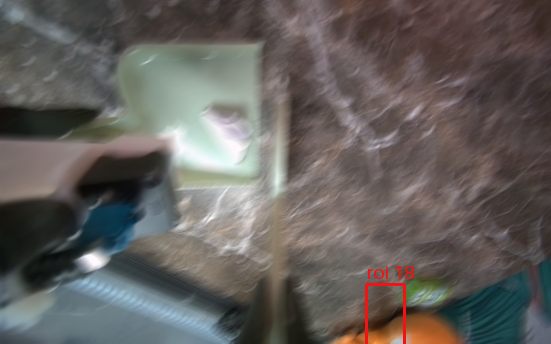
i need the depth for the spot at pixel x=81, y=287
approx. 31.8 centimetres

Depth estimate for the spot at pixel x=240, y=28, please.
approx. 16.5 centimetres

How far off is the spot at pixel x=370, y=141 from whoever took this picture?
approx. 21.8 centimetres

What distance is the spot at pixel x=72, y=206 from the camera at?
approx. 7.2 centimetres

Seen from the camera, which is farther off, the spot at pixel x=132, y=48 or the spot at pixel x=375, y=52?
the spot at pixel x=375, y=52

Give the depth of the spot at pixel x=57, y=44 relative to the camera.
approx. 16.6 centimetres

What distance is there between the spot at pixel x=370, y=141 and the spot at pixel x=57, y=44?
approx. 30.6 centimetres

